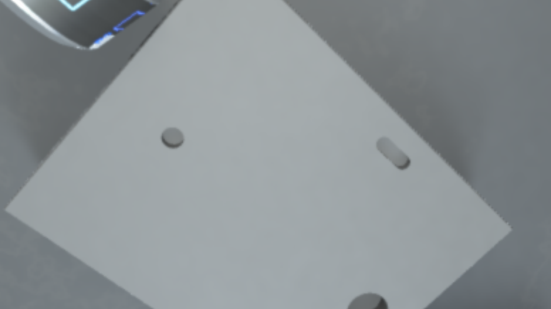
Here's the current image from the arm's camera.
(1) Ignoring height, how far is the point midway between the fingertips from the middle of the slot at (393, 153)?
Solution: roughly 0.05 metres
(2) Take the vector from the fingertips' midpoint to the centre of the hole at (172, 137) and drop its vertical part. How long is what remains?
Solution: roughly 0.06 metres
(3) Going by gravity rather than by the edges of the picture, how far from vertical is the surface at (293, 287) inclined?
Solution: roughly 90 deg
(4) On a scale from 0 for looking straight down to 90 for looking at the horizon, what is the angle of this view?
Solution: roughly 19 deg
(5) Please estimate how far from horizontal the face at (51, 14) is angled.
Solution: roughly 41 deg
